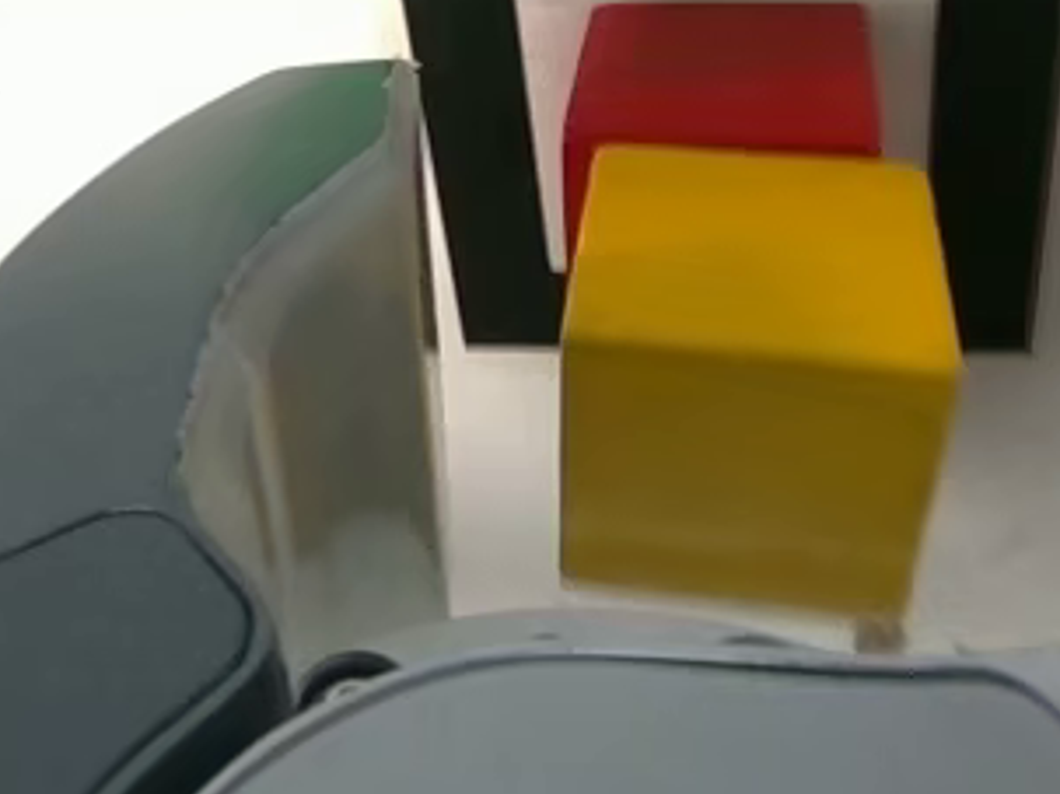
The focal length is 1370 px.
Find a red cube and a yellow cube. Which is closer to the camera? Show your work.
Red cube: at (701, 75), depth ≈ 18.5 cm
Yellow cube: at (764, 355), depth ≈ 14.1 cm
Comparison: 14.1 < 18.5
Closer: yellow cube
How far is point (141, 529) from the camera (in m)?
0.075
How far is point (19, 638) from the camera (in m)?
0.070
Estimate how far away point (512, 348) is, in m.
0.252
